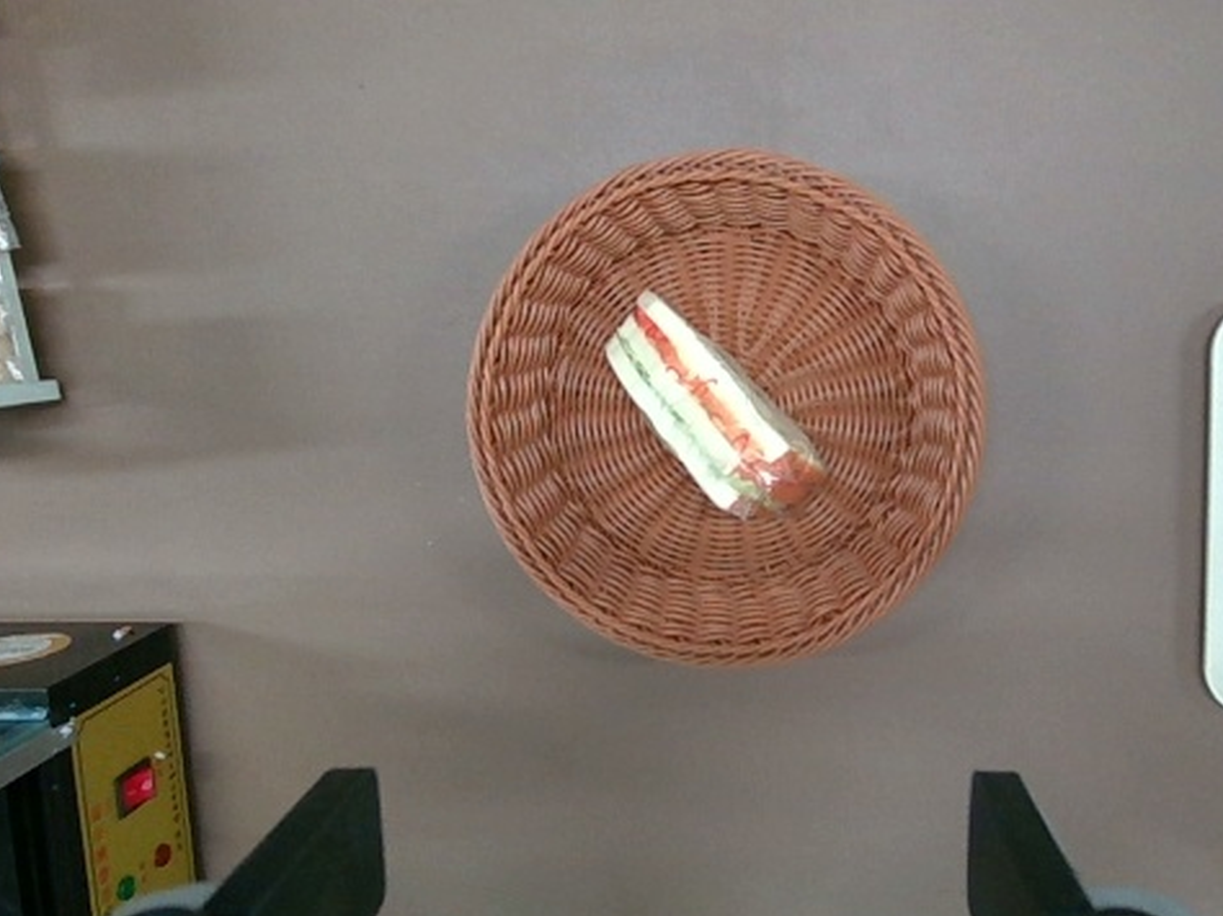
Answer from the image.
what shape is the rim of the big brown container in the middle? it's round, like a circle.
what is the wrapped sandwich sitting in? a brown woven basket
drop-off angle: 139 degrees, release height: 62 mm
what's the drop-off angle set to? 139 degrees
How wide must the gripper open to fit around the basket near <545, 501> in inches? Just the number. 11.5
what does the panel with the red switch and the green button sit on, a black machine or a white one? a black machine
